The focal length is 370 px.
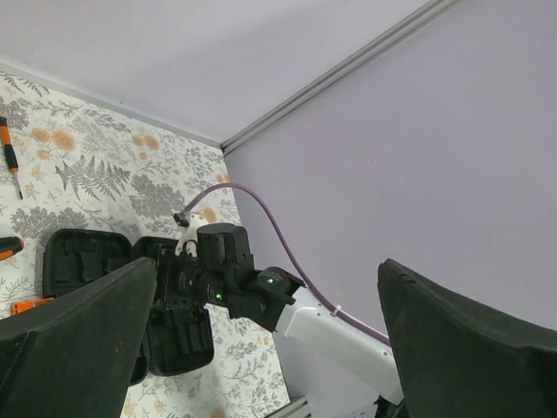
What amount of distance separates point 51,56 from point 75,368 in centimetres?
74.7

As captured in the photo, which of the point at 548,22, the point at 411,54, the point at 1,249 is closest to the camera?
the point at 1,249

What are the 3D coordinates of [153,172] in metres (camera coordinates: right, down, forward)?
(-0.282, -0.082, 0.832)

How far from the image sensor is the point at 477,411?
0.078m

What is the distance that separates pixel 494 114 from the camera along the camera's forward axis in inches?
30.87

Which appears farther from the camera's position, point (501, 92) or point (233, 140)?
point (233, 140)

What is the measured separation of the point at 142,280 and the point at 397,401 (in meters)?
0.416

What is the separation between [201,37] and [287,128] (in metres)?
0.375

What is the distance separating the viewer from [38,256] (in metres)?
0.555

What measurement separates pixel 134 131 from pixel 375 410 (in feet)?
2.390

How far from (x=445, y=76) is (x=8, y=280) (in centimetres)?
91.6

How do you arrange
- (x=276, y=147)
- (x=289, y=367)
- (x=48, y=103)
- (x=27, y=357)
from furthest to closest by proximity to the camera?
(x=276, y=147), (x=289, y=367), (x=48, y=103), (x=27, y=357)

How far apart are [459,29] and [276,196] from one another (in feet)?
1.918

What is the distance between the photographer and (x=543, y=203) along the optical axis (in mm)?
724

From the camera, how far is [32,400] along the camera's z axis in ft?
0.238

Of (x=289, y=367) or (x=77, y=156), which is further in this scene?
(x=289, y=367)

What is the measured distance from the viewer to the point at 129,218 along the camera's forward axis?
72.3 cm

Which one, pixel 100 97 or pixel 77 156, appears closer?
pixel 77 156

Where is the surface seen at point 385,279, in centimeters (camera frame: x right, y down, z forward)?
(4.1, 2.7, 14.1)

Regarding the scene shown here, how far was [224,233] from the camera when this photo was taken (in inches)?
20.22

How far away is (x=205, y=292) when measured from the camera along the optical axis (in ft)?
1.795

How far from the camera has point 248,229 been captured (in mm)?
1062

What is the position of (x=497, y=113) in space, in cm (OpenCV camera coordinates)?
(45.8, -20.1, 78.1)
